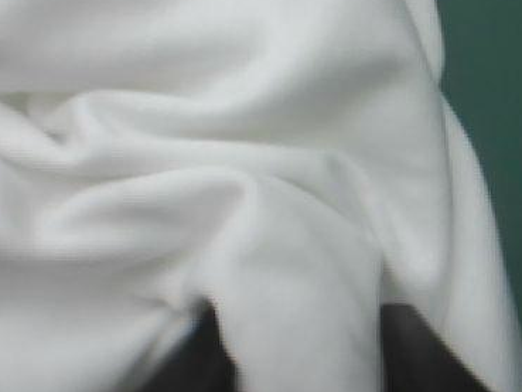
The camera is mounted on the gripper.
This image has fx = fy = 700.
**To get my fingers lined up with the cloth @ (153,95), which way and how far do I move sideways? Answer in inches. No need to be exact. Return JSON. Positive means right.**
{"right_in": -1}

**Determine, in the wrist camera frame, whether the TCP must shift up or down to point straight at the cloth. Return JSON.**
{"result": "up"}

